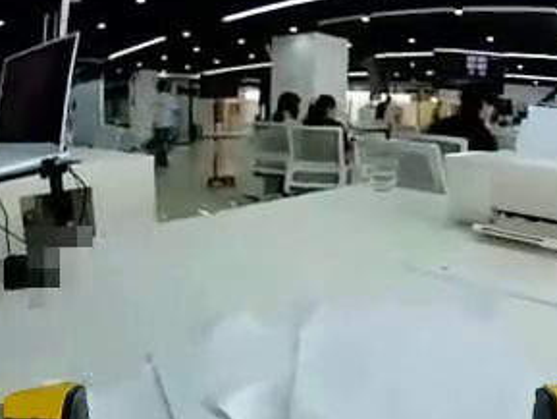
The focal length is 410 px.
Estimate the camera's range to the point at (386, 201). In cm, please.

100.1 centimetres

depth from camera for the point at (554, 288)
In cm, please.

44.7 centimetres

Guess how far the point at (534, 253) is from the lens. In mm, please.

583 millimetres

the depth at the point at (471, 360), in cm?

31.2 centimetres

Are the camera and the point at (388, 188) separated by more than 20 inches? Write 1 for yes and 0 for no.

1

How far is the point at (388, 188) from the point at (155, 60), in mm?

5004 millimetres

